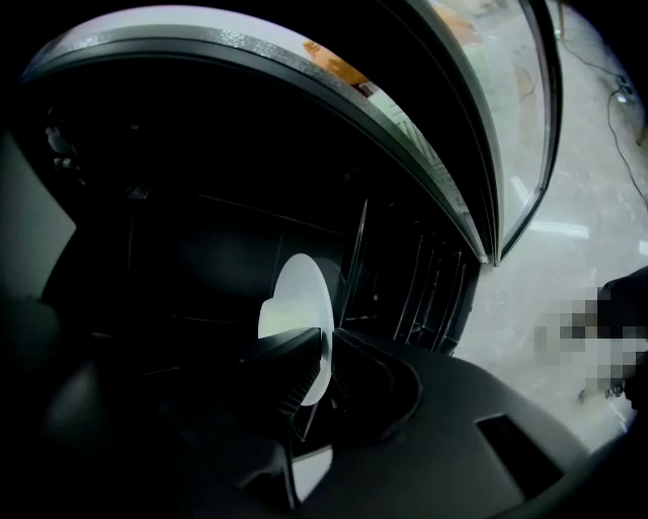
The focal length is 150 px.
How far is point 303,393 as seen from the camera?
7.9 centimetres

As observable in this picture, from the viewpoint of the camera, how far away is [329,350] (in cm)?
10.0

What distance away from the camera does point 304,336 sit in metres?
0.086

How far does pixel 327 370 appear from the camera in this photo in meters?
0.099

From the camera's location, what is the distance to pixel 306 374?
8.3 cm

